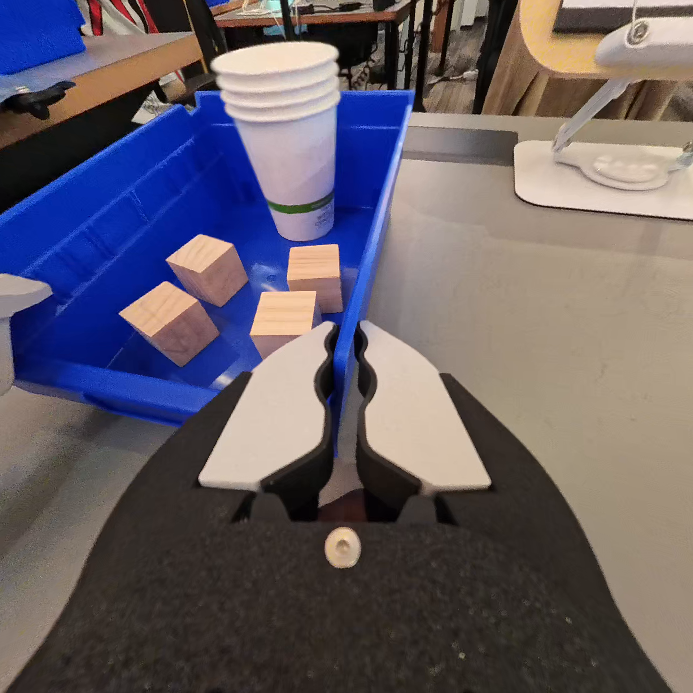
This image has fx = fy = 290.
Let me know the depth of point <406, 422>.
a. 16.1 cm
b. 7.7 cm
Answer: b. 7.7 cm
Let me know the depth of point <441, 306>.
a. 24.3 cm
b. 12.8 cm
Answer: a. 24.3 cm
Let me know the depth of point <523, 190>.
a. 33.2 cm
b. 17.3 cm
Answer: a. 33.2 cm
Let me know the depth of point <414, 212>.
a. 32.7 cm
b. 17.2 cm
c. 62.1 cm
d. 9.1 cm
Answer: a. 32.7 cm
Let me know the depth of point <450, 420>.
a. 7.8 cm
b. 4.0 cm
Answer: a. 7.8 cm
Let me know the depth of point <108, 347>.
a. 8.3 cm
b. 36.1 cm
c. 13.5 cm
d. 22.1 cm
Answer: d. 22.1 cm
